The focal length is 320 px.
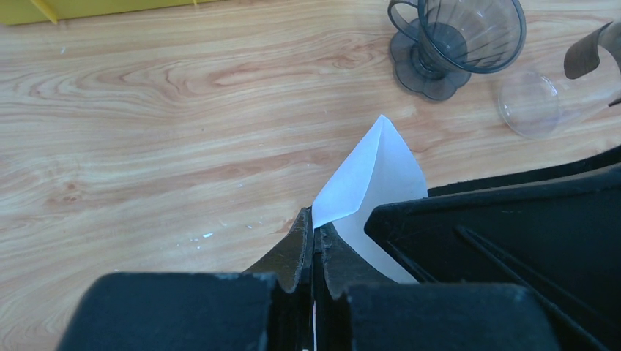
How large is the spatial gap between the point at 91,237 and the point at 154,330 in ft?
1.00

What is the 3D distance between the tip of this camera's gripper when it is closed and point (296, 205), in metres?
0.16

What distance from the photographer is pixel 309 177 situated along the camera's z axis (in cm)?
31.4

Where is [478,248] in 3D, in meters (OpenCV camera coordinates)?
(0.050, 0.022, 0.097)

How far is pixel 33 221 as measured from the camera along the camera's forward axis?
0.877 feet

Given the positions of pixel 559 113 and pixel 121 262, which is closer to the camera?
pixel 121 262

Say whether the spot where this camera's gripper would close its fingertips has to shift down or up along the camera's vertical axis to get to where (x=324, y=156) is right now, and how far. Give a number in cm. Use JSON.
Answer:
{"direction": "up", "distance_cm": 3.9}

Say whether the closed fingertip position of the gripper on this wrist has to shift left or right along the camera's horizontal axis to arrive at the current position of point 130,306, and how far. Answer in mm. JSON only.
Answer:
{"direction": "left", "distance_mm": 17}

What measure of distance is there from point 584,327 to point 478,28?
12.55 inches

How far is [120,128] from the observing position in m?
0.29

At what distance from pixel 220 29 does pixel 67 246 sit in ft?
0.81

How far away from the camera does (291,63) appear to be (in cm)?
32.9

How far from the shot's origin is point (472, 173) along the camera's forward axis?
34.6 cm

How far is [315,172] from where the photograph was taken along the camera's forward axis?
31.6 cm

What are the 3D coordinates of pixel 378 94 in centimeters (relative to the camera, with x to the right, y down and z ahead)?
(6.7, -9.0, 34.1)

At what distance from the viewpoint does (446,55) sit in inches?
10.51

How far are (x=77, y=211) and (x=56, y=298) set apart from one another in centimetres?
7.3

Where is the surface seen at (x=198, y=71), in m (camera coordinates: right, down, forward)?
(-0.117, -0.106, 0.311)

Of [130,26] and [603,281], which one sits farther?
[130,26]

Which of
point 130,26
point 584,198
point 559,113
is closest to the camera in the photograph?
point 584,198

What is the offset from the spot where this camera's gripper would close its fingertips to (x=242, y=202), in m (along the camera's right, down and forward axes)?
(-0.069, 0.006, 0.150)

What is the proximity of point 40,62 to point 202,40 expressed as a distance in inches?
5.71

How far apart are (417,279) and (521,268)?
0.04 meters

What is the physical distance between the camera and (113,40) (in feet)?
0.99

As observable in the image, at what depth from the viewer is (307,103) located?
1.068ft

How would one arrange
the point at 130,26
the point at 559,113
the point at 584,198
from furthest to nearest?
the point at 559,113 → the point at 130,26 → the point at 584,198

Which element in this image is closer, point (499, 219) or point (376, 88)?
point (499, 219)
